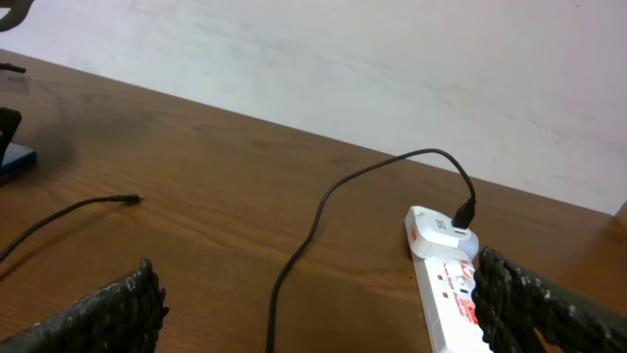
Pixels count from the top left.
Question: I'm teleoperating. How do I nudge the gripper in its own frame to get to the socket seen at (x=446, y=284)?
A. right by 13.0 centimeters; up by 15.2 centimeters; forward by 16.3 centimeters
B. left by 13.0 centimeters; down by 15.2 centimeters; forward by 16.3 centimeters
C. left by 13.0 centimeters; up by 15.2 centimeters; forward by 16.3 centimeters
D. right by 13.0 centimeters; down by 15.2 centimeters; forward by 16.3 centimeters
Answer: D. right by 13.0 centimeters; down by 15.2 centimeters; forward by 16.3 centimeters

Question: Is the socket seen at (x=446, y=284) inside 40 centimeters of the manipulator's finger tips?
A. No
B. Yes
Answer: B. Yes

